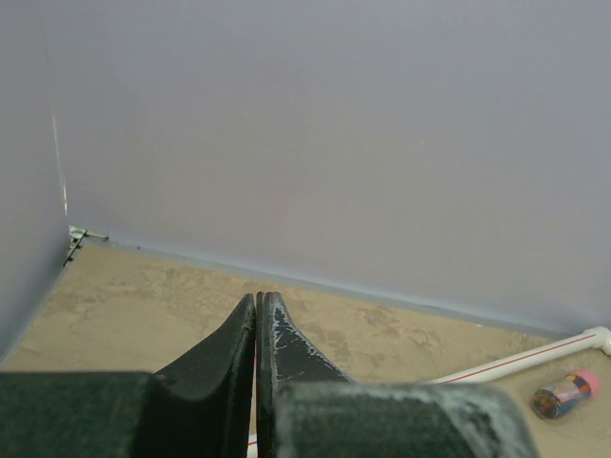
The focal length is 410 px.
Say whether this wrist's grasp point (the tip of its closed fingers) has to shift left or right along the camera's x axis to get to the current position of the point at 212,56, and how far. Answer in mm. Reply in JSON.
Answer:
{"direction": "left", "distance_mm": 96}

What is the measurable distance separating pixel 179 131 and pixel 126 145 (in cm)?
8.4

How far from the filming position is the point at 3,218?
1.553 feet

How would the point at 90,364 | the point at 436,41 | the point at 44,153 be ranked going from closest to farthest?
the point at 436,41, the point at 90,364, the point at 44,153

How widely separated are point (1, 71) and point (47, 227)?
243 mm

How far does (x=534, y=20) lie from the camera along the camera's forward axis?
451 millimetres

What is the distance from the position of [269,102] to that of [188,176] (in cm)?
16.8

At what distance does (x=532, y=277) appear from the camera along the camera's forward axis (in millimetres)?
695

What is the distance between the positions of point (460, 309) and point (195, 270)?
47.2cm

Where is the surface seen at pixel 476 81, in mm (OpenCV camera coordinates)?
(202, -174, 493)

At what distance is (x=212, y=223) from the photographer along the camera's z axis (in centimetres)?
64.3

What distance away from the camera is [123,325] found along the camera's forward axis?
0.553 meters

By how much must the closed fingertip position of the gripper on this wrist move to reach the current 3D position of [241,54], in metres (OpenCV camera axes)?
(-0.061, -0.231, 0.332)

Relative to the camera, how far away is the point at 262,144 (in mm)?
553

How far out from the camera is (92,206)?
62.9 centimetres

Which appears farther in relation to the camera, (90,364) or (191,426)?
(90,364)

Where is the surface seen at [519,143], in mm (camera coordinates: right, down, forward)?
(276, -110, 542)

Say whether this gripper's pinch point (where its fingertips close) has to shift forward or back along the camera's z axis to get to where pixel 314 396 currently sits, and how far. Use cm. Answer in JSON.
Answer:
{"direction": "back", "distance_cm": 11.6}

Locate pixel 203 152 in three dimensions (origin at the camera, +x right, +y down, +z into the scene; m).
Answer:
(-0.142, -0.106, 0.563)

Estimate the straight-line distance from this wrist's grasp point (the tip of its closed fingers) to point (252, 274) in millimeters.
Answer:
551

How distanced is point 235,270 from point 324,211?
7.33 inches

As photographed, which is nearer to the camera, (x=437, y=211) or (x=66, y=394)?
(x=66, y=394)

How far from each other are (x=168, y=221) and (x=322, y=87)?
32.1 cm

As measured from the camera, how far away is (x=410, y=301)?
0.735 metres

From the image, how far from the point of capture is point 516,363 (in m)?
0.665

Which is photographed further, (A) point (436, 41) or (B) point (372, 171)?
(B) point (372, 171)

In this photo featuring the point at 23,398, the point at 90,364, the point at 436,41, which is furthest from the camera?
the point at 90,364
